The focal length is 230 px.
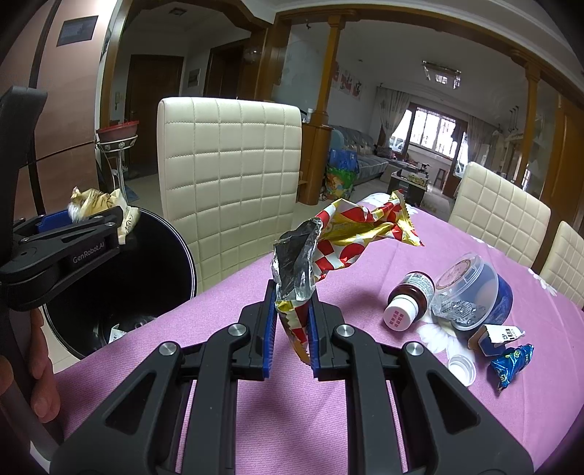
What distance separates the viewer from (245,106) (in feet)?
1.53

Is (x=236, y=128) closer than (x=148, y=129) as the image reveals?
Yes

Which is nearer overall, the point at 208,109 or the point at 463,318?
the point at 463,318

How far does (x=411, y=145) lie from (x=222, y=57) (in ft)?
15.17

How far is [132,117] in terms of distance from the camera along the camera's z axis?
2645mm

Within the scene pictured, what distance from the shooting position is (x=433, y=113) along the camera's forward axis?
13.295 feet

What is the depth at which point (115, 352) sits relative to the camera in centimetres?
12.5

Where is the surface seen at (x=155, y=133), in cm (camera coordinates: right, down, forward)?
(-237.1, -175.8, 312.6)

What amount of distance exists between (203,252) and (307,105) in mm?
2861

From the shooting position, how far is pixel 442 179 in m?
4.50

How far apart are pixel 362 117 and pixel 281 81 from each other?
2989 millimetres

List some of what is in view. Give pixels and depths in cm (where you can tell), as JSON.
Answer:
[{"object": "blue lidded tub", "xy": [478, 289], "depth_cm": 17.7}, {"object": "blue candy wrapper", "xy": [511, 365]}, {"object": "bin", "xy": [183, 255], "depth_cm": 27.0}, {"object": "white cap", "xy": [462, 369], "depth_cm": 15.0}, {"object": "pink tablecloth", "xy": [292, 402], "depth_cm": 13.0}, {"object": "torn box", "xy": [496, 336]}]

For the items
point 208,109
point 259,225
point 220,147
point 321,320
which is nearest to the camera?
point 321,320

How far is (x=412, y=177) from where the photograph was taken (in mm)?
2991

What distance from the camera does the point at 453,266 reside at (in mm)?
234

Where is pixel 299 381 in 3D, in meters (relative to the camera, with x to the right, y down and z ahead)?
(0.006, 0.112, 0.146)

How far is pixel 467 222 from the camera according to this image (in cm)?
56.8

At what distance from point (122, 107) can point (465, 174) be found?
165.56 inches
